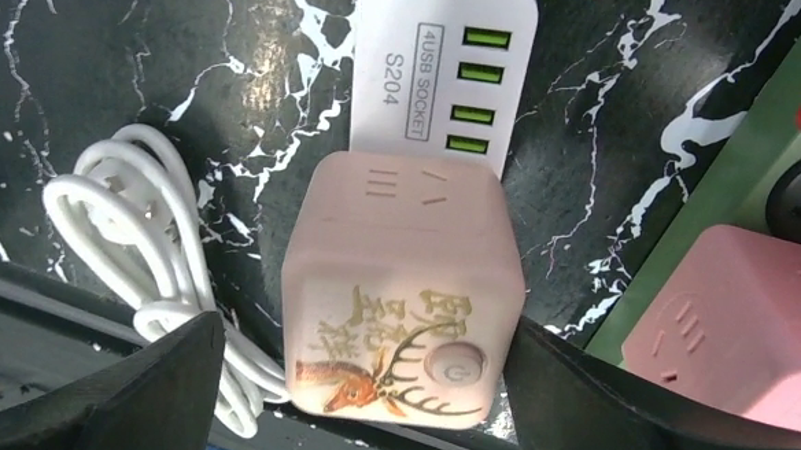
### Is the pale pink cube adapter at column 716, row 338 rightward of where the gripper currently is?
yep

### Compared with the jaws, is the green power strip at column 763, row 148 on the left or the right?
In the photo, the green power strip at column 763, row 148 is found to the right of the gripper.

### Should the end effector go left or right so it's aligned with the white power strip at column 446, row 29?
In the photo, the white power strip at column 446, row 29 is found to the right of the gripper.

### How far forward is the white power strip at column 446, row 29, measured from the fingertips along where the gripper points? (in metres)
For the fingertips to be even with the white power strip at column 446, row 29, the arm must advance 0.058 metres.

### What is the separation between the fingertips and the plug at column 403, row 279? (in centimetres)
The plug at column 403, row 279 is located 3.4 centimetres from the end effector's fingertips.

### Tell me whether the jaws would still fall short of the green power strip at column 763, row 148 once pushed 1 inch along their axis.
yep

